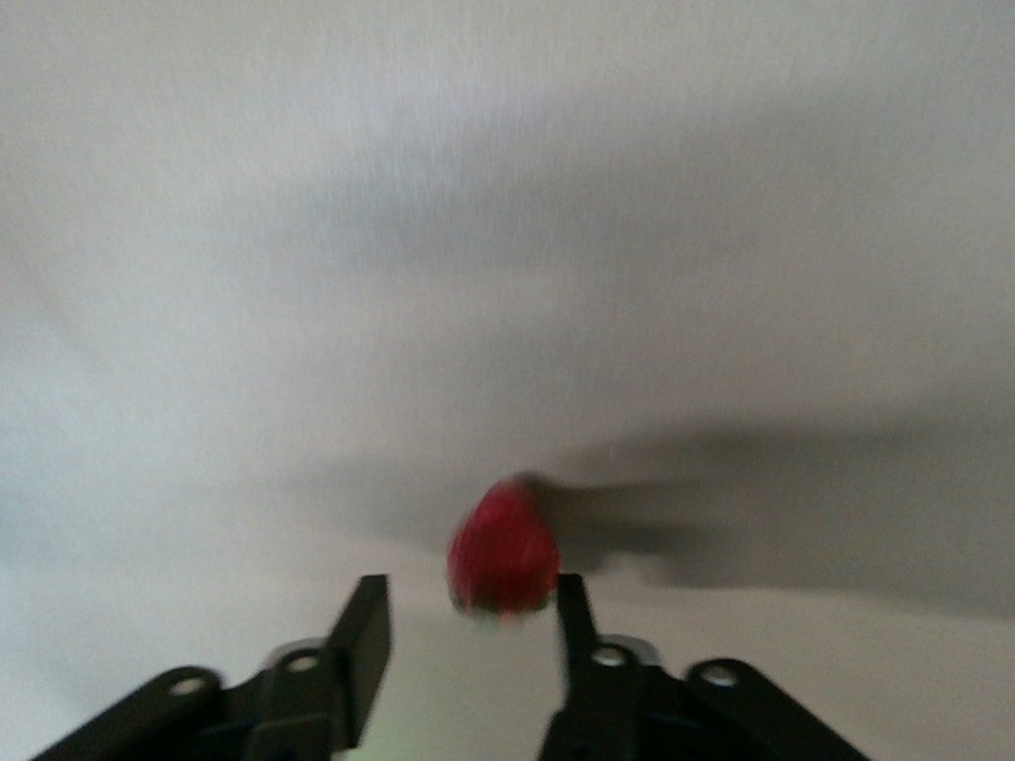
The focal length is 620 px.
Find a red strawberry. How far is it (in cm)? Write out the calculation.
Position in the image: (501, 554)
Edges: (451, 546), (555, 546)
Size in pixels = 555 - 451 = 104 px
Real size ≈ 2.8 cm
Distance from the camera = focal length * real size / size in pixels = 620 * 2.8 / 104 = 16.7 cm
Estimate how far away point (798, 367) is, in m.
0.135
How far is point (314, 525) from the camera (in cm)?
23.1
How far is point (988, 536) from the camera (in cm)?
13.6
